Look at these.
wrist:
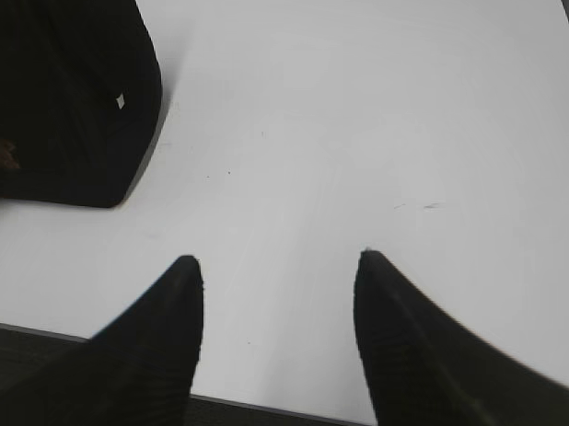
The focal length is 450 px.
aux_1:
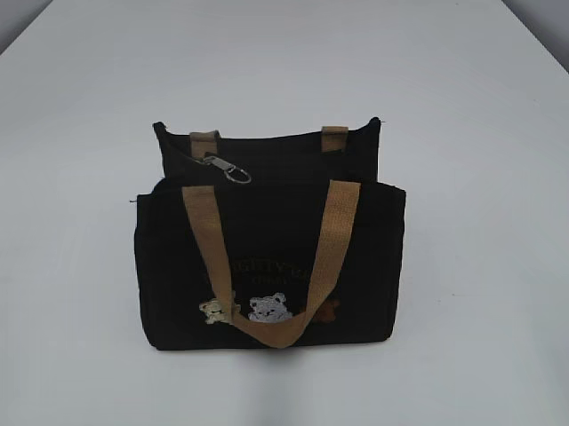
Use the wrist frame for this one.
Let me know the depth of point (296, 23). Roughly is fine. 53 cm
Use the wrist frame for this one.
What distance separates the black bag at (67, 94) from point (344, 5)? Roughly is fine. 38 cm
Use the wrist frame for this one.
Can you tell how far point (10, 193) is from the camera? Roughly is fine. 37 cm
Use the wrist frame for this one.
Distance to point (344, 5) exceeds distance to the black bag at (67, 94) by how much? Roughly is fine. 25 cm
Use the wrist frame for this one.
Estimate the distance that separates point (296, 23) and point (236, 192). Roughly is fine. 25 cm
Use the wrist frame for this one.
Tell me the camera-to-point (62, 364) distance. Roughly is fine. 7 cm
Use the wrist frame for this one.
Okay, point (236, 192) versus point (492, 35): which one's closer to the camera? Point (236, 192)
